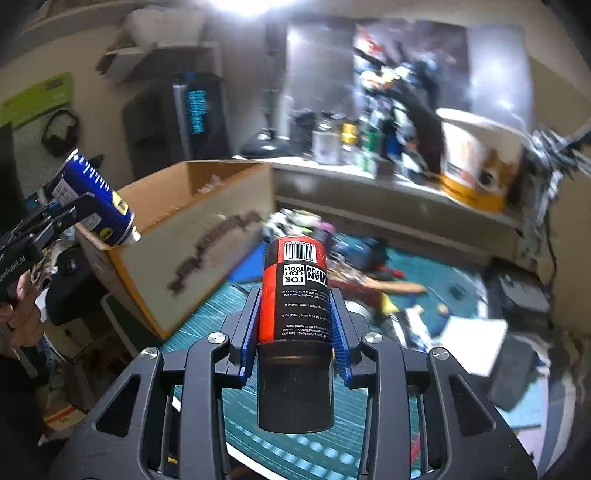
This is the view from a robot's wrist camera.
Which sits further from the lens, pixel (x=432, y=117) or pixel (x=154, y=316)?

Pixel (x=432, y=117) is deeper.

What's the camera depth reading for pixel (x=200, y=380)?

I'd say 5.7 centimetres.

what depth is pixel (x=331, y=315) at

It's about 10.0 centimetres away.

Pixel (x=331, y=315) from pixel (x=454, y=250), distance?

It's about 45.4 centimetres.

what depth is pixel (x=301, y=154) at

About 50.2 centimetres.

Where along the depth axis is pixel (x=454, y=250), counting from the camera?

About 40.8 centimetres from the camera.

